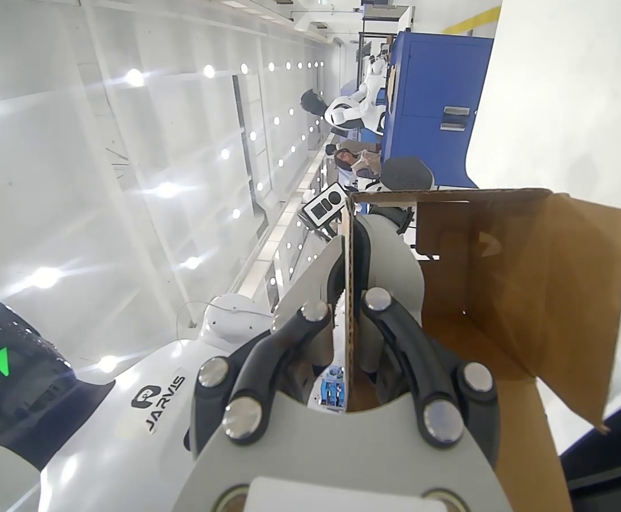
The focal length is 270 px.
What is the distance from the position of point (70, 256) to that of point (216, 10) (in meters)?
4.921

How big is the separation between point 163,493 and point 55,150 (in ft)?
14.393

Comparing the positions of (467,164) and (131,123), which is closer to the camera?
(467,164)

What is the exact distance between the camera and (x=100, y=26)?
132.75 inches

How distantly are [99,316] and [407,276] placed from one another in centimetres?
479.9

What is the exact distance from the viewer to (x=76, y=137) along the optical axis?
3.424m

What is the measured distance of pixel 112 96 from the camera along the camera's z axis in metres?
3.648

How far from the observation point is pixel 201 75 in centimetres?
476.7

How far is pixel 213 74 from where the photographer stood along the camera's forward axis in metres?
4.971

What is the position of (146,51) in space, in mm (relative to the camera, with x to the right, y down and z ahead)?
(-2442, -3035, 3920)

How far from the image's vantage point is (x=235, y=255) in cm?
593.4

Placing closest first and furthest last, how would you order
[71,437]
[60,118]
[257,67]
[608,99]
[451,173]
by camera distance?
[608,99]
[71,437]
[451,173]
[60,118]
[257,67]

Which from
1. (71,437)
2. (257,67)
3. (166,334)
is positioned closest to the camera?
(71,437)

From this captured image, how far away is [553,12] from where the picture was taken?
0.304 meters

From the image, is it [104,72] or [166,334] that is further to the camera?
[166,334]

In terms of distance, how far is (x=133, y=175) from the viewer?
4.062m

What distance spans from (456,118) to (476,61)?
8.46 inches

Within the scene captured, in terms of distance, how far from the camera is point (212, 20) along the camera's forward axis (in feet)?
15.614

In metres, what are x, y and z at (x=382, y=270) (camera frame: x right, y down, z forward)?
(0.030, 0.006, 0.105)

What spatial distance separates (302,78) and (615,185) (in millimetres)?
8510

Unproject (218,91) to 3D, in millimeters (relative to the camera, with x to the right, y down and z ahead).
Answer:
(-1729, -3162, 5132)

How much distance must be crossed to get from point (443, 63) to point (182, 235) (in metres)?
4.717

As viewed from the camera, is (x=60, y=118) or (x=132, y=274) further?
(x=132, y=274)
